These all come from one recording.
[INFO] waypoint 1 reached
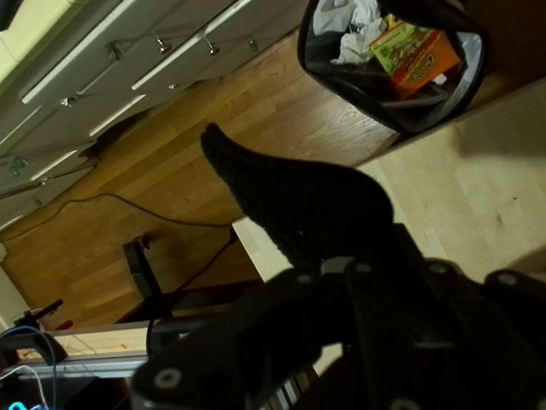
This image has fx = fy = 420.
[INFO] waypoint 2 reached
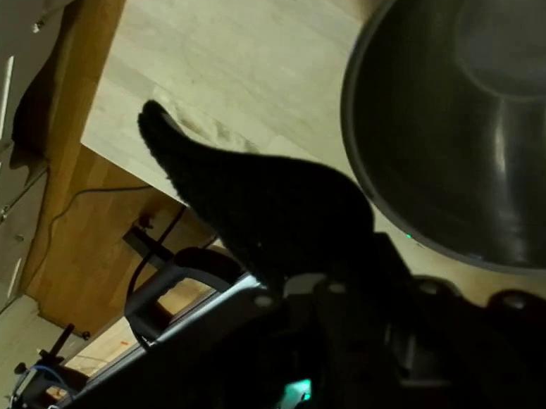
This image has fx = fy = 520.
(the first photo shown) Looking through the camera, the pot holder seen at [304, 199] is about 16.0 centimetres away.
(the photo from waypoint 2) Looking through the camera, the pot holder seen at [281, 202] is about 16.2 centimetres away.
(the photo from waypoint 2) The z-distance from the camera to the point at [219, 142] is 45.9 centimetres.
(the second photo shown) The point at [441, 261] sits 48.2 centimetres from the camera.
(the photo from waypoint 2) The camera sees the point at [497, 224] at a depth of 33.2 centimetres.
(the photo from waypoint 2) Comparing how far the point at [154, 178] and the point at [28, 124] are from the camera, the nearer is the point at [154, 178].
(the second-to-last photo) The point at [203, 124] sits 165.8 centimetres from the camera.
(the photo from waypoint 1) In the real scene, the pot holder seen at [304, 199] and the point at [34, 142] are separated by 120.7 centimetres, point to point.
